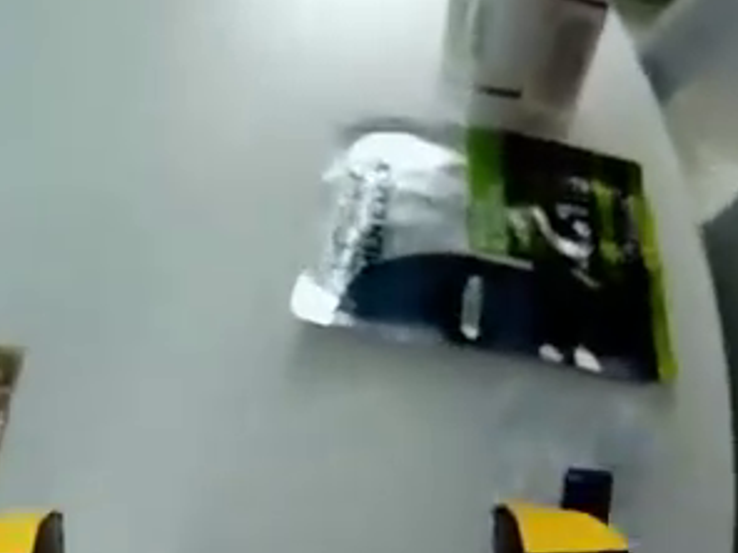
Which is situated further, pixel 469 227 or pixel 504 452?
pixel 469 227

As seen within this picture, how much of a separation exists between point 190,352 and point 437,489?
100 mm

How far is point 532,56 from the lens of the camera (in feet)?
0.673

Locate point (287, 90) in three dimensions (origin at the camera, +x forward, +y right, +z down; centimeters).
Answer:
(26.2, -3.9, -9.7)

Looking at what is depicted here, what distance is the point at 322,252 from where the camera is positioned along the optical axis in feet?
0.684

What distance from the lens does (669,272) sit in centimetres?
22.0

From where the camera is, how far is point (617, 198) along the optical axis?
0.776ft

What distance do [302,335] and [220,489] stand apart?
6.3cm

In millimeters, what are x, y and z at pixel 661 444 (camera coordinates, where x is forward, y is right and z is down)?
(177, 118, 63)

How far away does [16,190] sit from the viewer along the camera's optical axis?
219mm

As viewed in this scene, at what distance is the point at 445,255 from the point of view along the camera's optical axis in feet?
0.686

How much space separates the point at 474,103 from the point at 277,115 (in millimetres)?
96

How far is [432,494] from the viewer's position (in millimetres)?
164

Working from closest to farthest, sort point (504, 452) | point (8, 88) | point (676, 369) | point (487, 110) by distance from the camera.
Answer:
point (504, 452), point (676, 369), point (487, 110), point (8, 88)

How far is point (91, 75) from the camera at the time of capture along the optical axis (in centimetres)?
26.8

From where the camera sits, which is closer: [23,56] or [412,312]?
[412,312]

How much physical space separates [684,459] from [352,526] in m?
0.133

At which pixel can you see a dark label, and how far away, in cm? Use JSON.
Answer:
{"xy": [584, 486], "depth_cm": 16.6}
